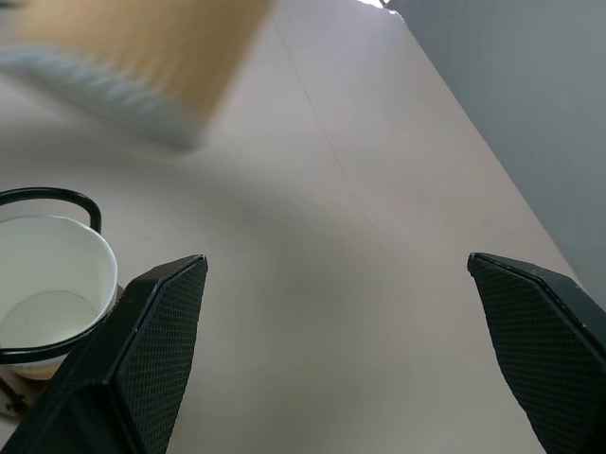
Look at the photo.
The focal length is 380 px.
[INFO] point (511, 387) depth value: 8.4 centimeters
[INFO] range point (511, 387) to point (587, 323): 2.8 centimeters
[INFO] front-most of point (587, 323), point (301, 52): point (587, 323)
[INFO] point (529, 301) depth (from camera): 7.6 centimeters
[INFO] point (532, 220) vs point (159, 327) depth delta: 58.7 centimeters
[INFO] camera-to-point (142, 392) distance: 6.4 centimeters
